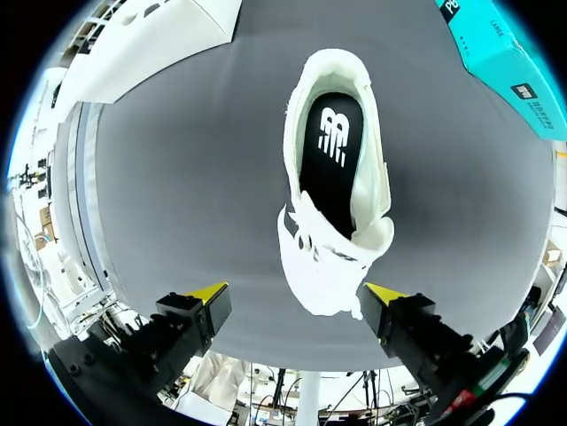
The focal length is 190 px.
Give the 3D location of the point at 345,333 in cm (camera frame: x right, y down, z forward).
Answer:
(9.0, 21.4, 29.2)

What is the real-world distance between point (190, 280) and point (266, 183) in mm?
242

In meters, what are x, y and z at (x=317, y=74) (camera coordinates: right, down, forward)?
(0.016, -0.110, 0.111)

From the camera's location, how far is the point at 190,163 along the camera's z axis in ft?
0.79

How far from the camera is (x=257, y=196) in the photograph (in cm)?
24.1

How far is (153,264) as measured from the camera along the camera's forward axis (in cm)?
31.3

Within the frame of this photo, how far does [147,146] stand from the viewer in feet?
0.79

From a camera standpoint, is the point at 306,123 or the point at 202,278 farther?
the point at 202,278

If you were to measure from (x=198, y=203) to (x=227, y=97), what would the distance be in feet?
0.53

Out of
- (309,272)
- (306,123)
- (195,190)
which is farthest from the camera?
(195,190)

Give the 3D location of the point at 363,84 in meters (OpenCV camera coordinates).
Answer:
(0.051, -0.103, 0.110)

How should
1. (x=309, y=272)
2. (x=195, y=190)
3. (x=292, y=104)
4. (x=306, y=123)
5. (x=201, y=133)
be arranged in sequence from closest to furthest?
(x=292, y=104)
(x=306, y=123)
(x=309, y=272)
(x=201, y=133)
(x=195, y=190)

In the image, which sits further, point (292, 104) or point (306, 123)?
point (306, 123)

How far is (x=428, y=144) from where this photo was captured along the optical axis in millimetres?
190

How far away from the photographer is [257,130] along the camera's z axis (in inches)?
8.51

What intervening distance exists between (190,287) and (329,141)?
35.3 centimetres

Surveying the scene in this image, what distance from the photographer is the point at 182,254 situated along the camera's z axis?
288 mm

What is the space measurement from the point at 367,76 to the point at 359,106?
0.176ft

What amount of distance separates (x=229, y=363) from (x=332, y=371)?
1137mm

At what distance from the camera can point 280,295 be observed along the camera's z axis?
0.923 ft

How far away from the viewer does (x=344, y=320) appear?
283 millimetres

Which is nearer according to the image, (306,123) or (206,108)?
(306,123)

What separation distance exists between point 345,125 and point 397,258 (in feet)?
0.64
